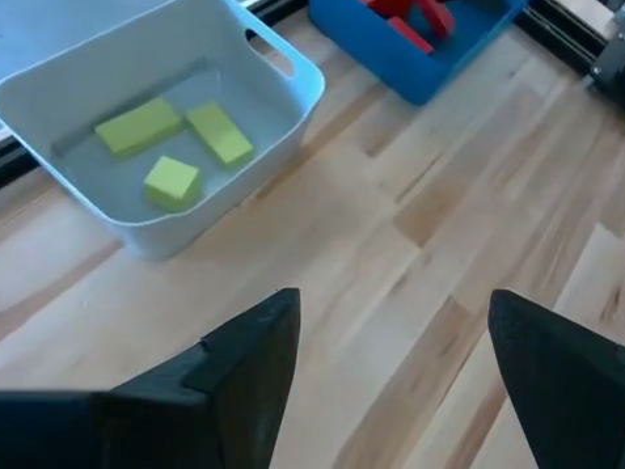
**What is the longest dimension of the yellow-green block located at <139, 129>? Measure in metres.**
0.060 m

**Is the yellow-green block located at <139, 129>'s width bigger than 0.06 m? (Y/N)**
N

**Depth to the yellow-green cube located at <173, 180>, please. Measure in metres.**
0.320 m

